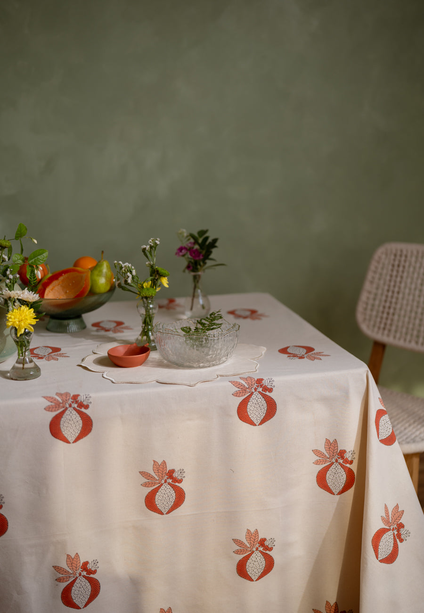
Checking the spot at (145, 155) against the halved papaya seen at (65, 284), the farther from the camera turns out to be the spot at (145, 155).
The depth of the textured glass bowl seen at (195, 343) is 1.7 meters.
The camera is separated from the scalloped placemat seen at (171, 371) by 1.7 meters.
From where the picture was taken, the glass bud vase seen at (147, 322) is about 1.8 meters away.
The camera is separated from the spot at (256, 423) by 1.6 meters.
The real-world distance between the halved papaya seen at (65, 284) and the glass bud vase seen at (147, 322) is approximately 0.2 meters.
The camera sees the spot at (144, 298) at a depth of 1.8 meters.
